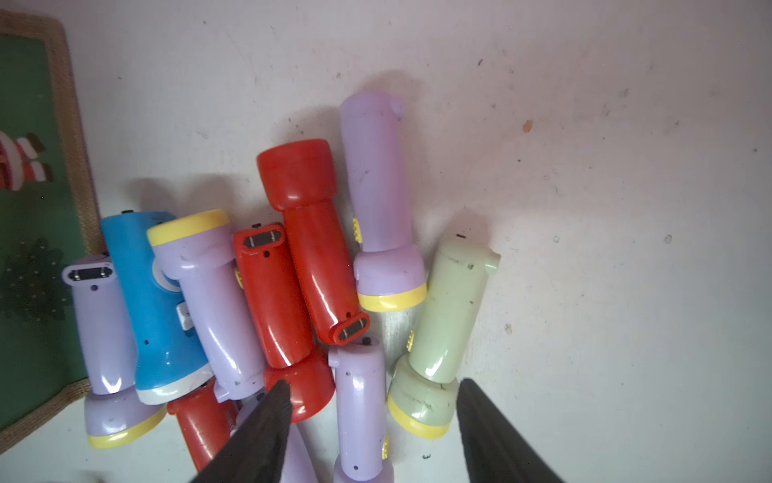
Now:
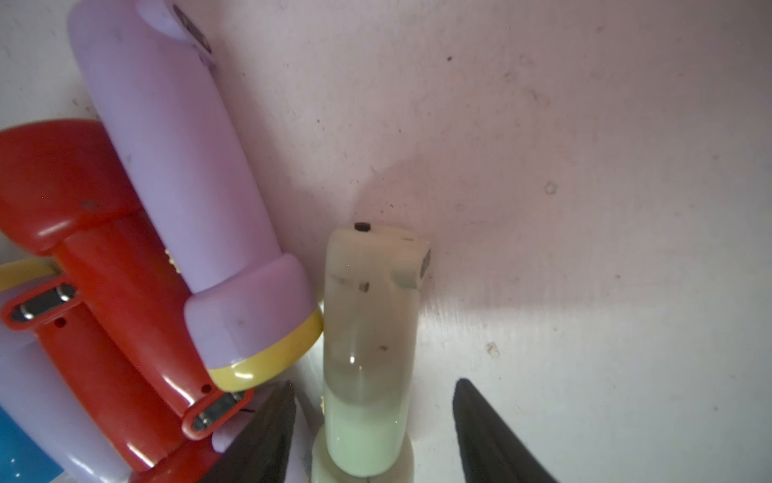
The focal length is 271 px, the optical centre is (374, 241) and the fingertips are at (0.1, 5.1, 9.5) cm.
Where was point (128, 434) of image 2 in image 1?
[279, 338]
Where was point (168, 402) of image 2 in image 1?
[317, 320]
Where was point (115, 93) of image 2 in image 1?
[366, 138]
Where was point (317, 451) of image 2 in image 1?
[401, 369]
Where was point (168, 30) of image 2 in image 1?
[399, 113]
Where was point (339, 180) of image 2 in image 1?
[444, 208]
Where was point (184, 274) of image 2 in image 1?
[361, 241]
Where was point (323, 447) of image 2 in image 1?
[407, 366]
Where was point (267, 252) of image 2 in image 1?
[410, 240]
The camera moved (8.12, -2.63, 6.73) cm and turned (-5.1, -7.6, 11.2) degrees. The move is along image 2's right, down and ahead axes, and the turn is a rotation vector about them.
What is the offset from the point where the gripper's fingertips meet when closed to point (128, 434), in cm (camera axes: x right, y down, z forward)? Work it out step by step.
Match in image 1: (279, 338)
Lens distortion: small
With the camera's turn undone = (279, 338) rotated by (5.1, 7.6, -11.2) degrees = (337, 321)
Parallax in x = 337 − 128 = 209 px
Pixels from centre = 337 − 374 = -37 px
Depth = (focal length × move right − pixels from centre × move ahead) ÷ parallax = (271 × 8.12 − (-37) × 6.73) ÷ 209 = (2200.52 − (-249.01)) ÷ 209 = 2449.53 ÷ 209 = 11.7 cm
Right of the camera ≈ -10.7 cm
Down from the camera ≈ 7.8 cm
Offset = (right, down, depth) − fingertips = (-10.7, 7.8, 11.7) − (0.1, 5.1, 9.5) = (-10.8, 2.7, 2.2) cm
Between the fingers? no
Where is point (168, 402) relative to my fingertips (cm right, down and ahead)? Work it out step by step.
Match in image 1: (317, 320)
Lens distortion: small
With the camera's turn undone = (317, 320) rotated by (5.1, 7.6, -11.2) degrees = (368, 299)
Parallax in x = 368 − 168 = 200 px
Pixels from centre = 368 − 374 = -6 px
Depth = (focal length × move right − pixels from centre × move ahead) ÷ parallax = (271 × 8.12 − (-6) × 6.73) ÷ 200 = (2200.52 − (-40.38)) ÷ 200 = 2240.9 ÷ 200 = 11.2 cm
Right of the camera ≈ -8.5 cm
Down from the camera ≈ 6.2 cm
Offset = (right, down, depth) − fingertips = (-8.5, 6.2, 11.2) − (0.1, 5.1, 9.5) = (-8.6, 1.1, 1.7) cm
Between the fingers? no
